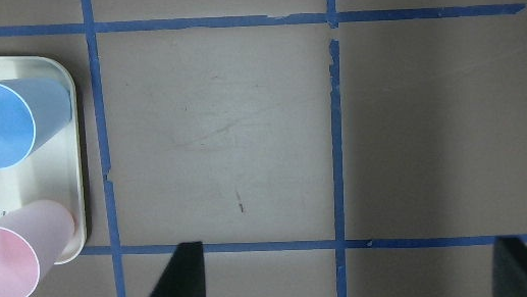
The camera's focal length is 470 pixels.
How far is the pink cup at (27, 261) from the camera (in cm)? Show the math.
True span ≈ 8.7 cm
Edge pixels: (27, 204), (27, 296)
Span in the image = 296 - 204 = 92 px
Depth = focal length × true span / span in the image = 470 × 8.7 / 92 = 44.4 cm
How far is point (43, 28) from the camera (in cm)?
47.0
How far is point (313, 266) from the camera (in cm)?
50.8
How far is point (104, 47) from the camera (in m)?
0.472
